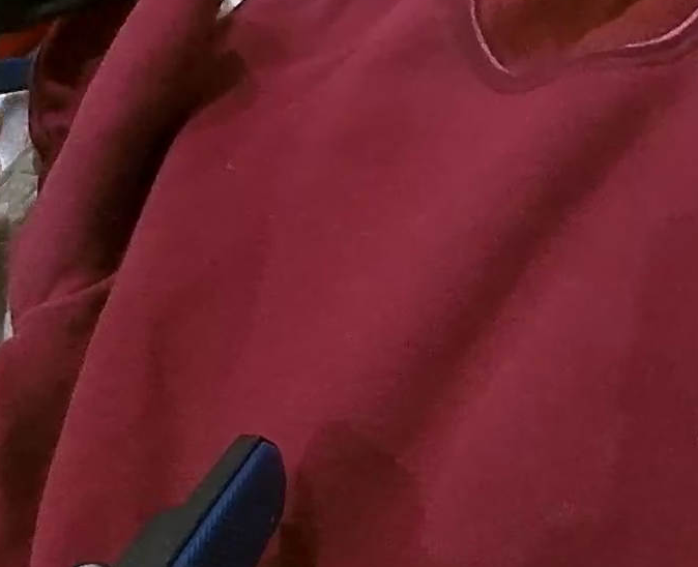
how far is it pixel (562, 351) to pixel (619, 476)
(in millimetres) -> About 28 millimetres apart.
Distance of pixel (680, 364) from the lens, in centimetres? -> It's 11 centimetres away.
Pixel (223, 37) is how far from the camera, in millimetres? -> The depth is 231 millimetres.
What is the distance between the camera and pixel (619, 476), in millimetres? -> Approximately 104 millimetres.
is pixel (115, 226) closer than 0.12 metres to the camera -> No.
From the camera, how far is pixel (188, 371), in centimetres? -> I'd estimate 15 centimetres.
